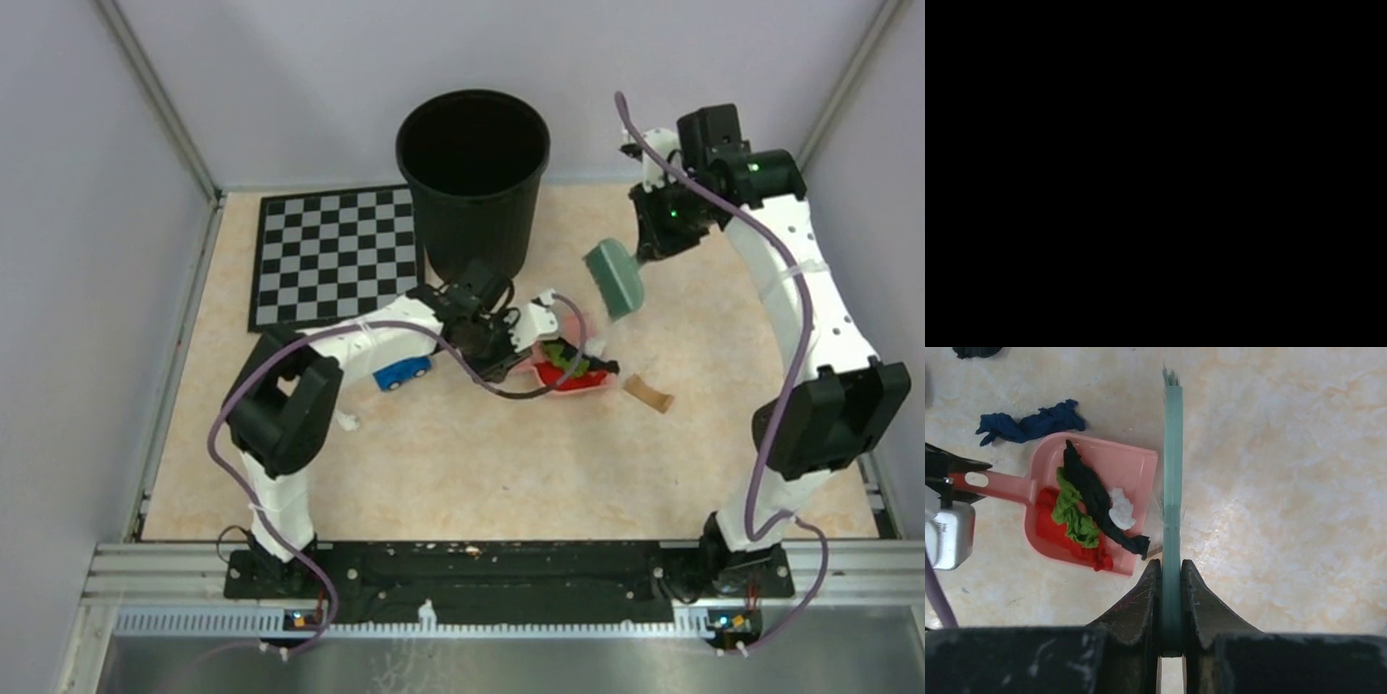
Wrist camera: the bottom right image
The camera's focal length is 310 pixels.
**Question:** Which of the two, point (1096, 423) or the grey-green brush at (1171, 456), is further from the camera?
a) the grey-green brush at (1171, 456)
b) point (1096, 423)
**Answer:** b)

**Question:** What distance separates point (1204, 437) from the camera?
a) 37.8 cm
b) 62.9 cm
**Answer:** a)

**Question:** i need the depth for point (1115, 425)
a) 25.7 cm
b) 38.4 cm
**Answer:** b)

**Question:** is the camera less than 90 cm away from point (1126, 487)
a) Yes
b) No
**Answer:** a)

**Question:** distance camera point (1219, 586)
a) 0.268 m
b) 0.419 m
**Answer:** b)

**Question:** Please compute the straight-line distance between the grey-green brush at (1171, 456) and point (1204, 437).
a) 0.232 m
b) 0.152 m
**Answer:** a)

